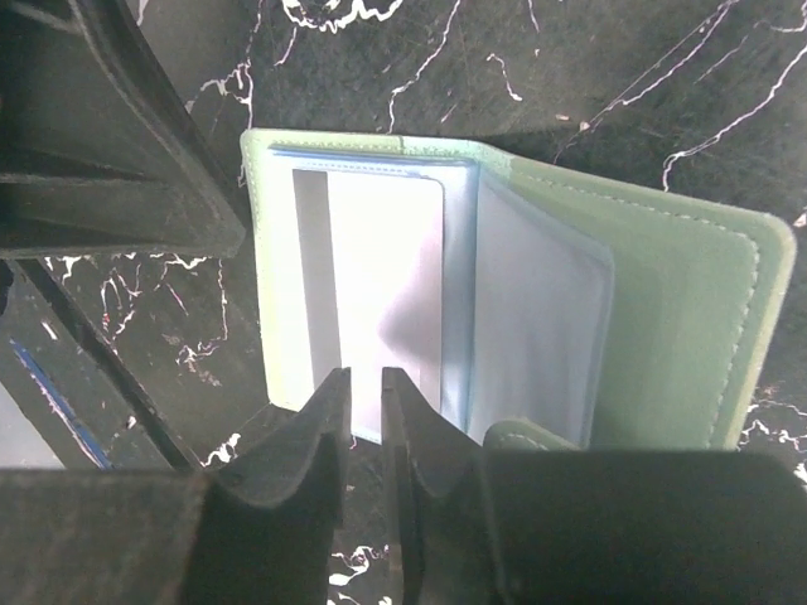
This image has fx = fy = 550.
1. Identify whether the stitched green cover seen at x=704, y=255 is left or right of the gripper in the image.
right
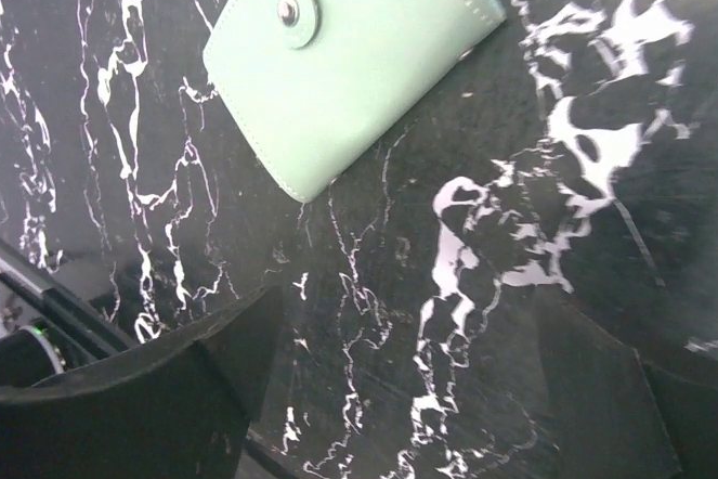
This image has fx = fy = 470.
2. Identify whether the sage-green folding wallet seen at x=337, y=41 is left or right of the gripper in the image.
left
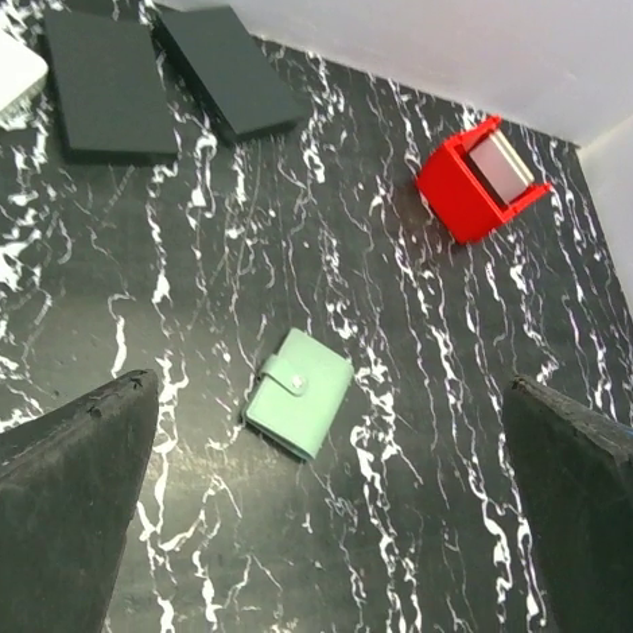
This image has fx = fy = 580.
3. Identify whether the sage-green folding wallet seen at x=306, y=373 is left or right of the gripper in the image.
left
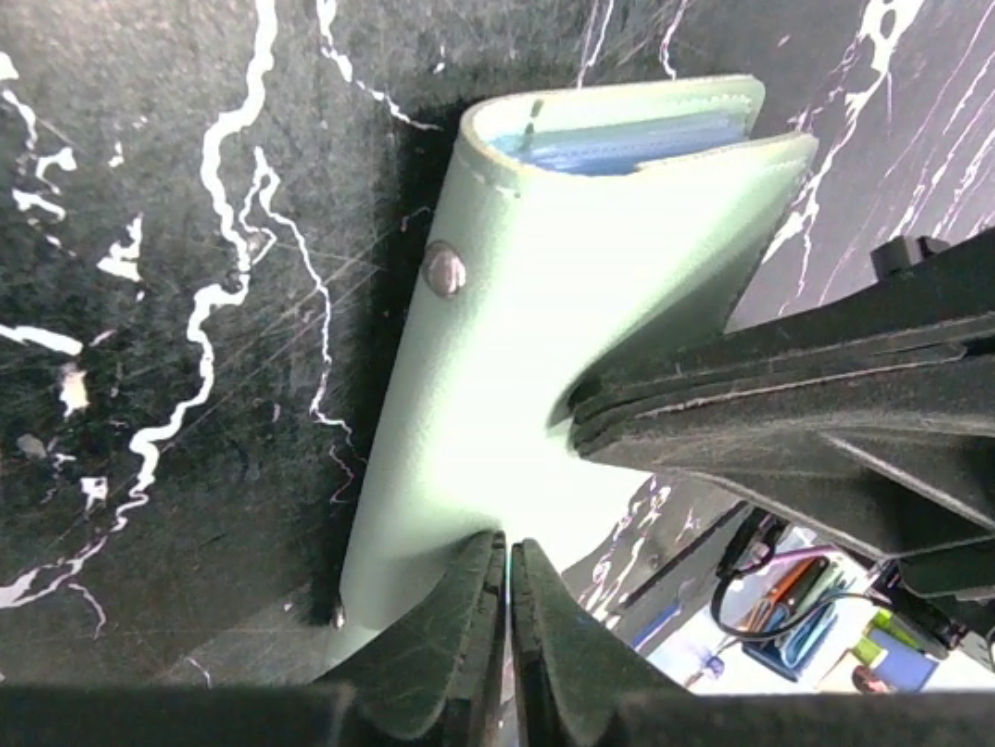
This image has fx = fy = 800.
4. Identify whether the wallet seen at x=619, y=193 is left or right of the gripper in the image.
right
